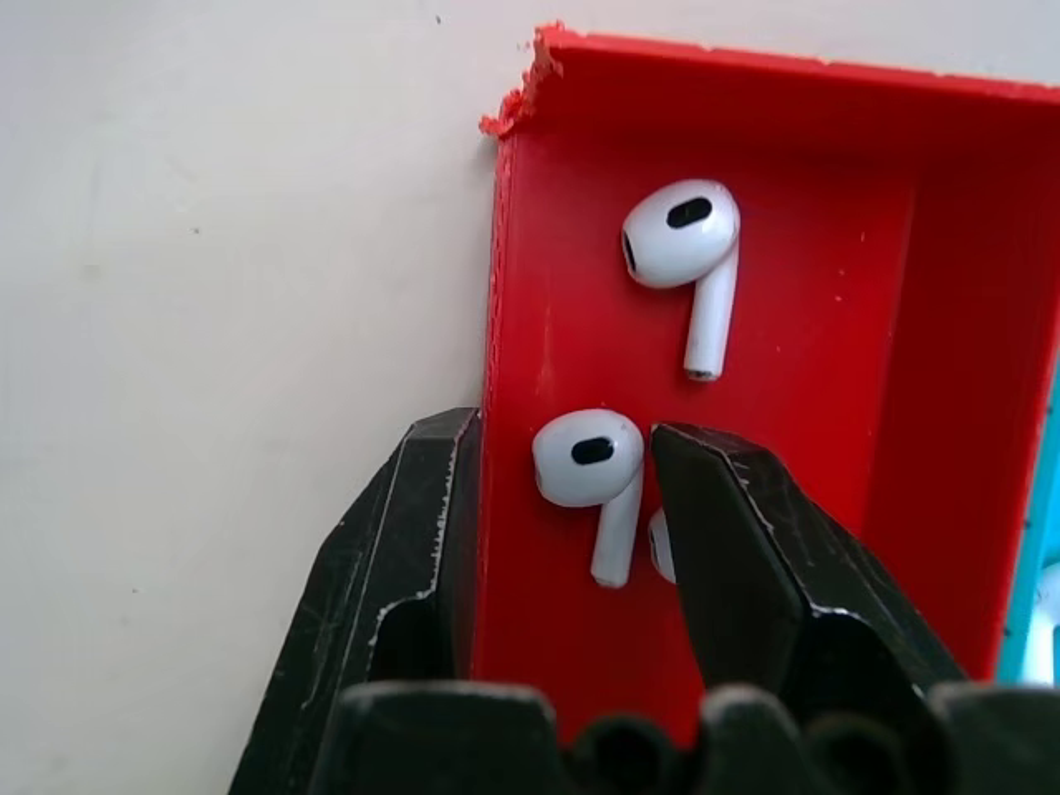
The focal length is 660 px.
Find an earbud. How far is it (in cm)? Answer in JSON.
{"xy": [683, 232], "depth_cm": 9.5}
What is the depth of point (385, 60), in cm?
9.9
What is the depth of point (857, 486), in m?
0.116
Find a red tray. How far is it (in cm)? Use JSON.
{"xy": [888, 363], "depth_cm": 11.3}
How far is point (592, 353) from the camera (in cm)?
10.8
